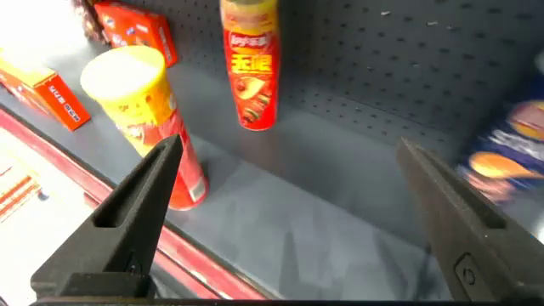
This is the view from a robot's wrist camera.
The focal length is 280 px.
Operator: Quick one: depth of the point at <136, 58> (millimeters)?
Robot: The point at <136, 58> sits about 241 millimeters away.
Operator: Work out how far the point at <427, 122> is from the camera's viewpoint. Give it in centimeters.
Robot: It's about 39.8 centimeters away.
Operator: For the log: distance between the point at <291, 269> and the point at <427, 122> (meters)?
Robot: About 0.278 meters, straight-line.
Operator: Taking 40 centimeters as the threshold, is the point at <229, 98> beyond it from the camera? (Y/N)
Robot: Y
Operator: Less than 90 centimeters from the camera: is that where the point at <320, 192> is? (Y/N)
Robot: Y
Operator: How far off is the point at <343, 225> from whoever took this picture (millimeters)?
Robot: The depth is 370 millimeters.
